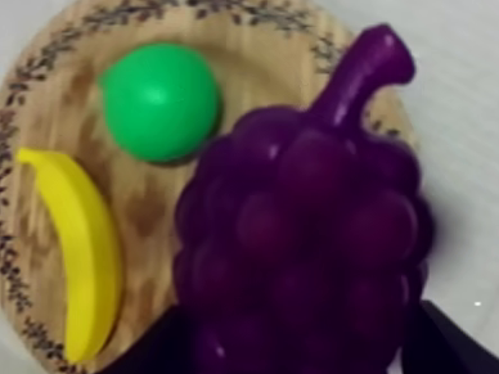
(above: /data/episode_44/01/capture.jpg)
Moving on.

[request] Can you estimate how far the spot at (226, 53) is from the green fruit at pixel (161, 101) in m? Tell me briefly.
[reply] ~0.069 m
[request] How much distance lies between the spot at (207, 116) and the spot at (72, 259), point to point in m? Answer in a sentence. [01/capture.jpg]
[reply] They're about 0.129 m apart.
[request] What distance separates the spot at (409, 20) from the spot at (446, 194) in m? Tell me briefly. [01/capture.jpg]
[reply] Estimated: 0.112 m.
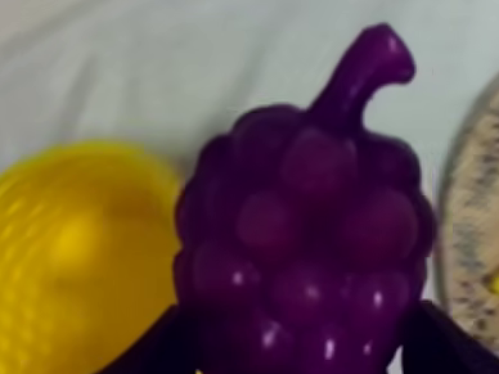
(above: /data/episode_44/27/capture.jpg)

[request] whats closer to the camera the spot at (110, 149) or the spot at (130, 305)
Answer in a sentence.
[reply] The spot at (110, 149) is the nearer one.
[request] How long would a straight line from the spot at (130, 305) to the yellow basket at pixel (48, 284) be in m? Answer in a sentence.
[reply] That's roughly 0.071 m.
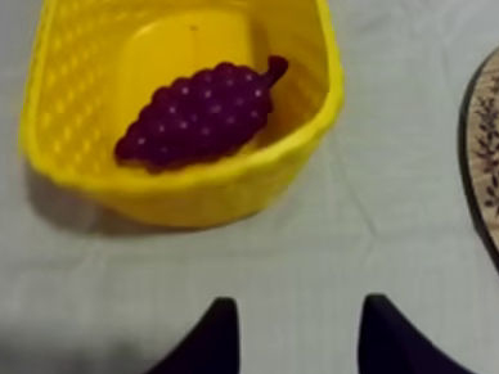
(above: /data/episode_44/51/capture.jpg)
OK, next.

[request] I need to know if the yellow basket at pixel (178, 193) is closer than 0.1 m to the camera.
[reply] no
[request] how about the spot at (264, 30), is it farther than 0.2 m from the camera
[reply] yes
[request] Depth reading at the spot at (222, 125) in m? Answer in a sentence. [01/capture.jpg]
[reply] Its depth is about 0.315 m.
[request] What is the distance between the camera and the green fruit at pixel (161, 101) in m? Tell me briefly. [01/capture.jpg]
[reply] Close to 0.267 m.
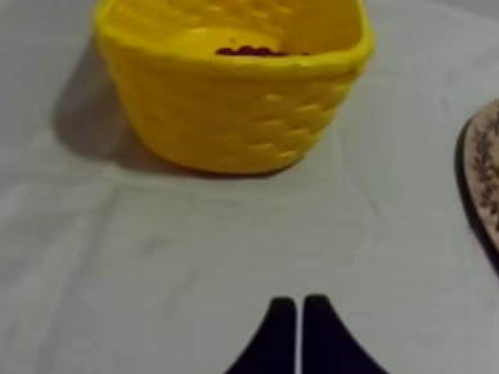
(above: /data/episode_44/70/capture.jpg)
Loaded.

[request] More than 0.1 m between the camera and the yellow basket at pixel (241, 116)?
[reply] yes
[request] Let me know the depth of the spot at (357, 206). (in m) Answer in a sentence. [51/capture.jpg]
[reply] The camera is 0.355 m from the spot at (357, 206).
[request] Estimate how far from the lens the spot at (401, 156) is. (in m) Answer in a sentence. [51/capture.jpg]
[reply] It's 0.370 m away.
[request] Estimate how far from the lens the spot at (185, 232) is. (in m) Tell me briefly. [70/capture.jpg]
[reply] 0.333 m.
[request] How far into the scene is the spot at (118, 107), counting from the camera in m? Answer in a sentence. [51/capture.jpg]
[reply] I'd say 0.393 m.
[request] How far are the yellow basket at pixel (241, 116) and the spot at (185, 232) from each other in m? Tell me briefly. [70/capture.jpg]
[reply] Around 0.086 m.
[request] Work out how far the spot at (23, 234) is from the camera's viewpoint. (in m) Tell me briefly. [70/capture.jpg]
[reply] Roughly 0.318 m.
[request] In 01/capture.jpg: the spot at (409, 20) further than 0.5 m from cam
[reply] no
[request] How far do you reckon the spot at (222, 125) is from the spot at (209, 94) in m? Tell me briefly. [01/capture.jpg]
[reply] ~0.037 m
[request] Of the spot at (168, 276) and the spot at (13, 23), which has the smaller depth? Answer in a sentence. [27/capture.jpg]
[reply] The spot at (168, 276) is the nearer one.
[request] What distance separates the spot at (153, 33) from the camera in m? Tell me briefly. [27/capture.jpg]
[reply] Approximately 0.391 m.
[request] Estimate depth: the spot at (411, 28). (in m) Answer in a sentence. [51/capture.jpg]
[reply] The camera is 0.425 m from the spot at (411, 28).
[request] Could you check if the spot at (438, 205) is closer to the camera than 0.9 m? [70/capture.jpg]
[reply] yes
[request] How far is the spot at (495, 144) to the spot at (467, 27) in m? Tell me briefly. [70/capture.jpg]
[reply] Roughly 0.265 m in a straight line.
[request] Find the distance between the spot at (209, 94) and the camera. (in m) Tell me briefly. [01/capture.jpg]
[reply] Maybe 0.281 m.
